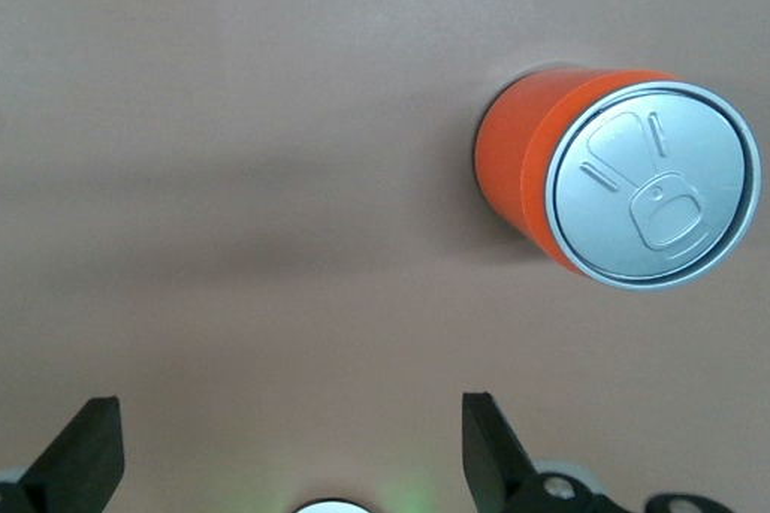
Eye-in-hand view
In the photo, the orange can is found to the right of the gripper.
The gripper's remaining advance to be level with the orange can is 275 mm.
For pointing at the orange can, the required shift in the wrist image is up.
